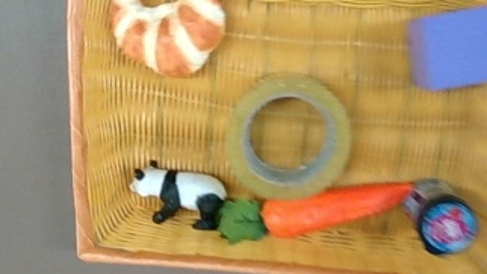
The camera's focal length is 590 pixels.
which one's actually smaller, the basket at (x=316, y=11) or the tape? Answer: tape
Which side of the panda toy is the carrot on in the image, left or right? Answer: right
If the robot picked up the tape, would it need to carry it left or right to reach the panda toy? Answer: left
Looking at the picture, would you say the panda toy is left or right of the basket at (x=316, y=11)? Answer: left
